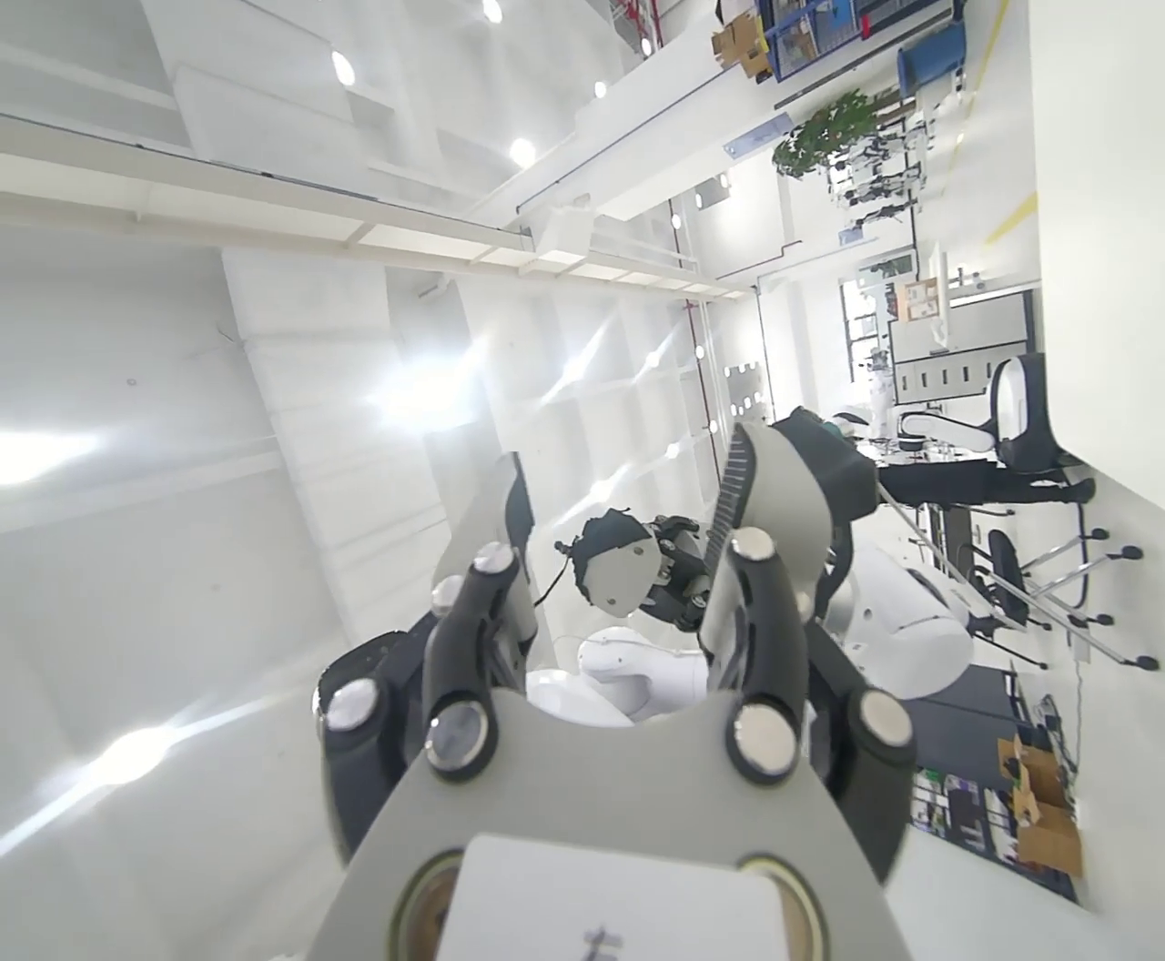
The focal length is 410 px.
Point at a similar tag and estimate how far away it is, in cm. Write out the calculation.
Location: (618, 895)
Endpoints: (453, 898), (783, 898)
Apparent size = 783 − 453 = 330 px
Physical size ≈ 3.9 cm
Distance = focal length × physical size ÷ apparent size = 410 × 3.9 ÷ 330 = 4.8 cm
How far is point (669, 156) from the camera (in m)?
4.291
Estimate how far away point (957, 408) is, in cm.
301.8
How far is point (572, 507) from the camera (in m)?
5.971
